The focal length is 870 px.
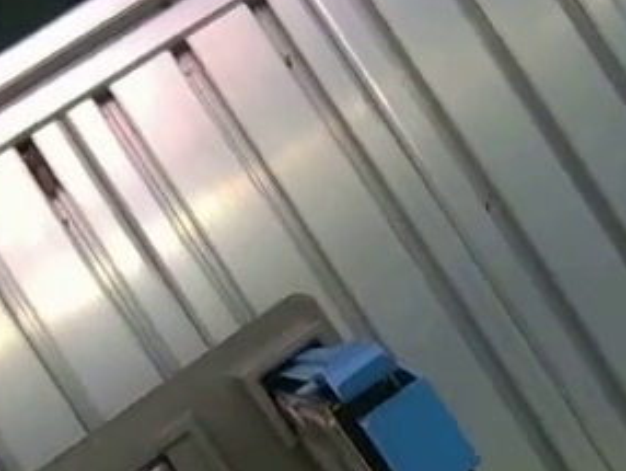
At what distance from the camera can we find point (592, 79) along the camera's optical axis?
416 mm

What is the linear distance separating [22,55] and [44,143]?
40 millimetres

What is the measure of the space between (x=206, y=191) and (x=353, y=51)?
9.1cm

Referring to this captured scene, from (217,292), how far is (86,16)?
13.4 cm

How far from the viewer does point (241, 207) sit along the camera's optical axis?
382 mm

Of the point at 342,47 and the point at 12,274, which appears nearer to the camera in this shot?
the point at 12,274

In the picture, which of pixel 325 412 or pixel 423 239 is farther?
pixel 423 239

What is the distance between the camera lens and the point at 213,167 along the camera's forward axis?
383 millimetres

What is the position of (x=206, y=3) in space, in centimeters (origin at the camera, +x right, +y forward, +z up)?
(-4.8, 39.3, 10.2)

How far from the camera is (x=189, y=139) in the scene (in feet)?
1.256

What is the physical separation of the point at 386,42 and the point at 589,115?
0.097 meters

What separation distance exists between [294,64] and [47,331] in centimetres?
16.2

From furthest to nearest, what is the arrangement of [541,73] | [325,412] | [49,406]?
[541,73], [49,406], [325,412]

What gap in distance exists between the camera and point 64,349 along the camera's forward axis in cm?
36.1

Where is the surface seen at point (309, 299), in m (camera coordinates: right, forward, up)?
(-0.002, 0.374, -0.027)

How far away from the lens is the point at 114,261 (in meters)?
0.370

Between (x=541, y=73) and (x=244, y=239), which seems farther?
(x=541, y=73)

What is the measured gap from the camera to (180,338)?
1.208ft

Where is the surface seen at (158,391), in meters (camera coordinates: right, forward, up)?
(-0.065, 0.356, -0.065)

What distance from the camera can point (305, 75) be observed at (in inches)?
15.78

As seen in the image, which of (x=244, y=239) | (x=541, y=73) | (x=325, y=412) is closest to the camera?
(x=325, y=412)

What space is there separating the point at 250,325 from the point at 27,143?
12.6 cm

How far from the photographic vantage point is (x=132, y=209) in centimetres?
37.4
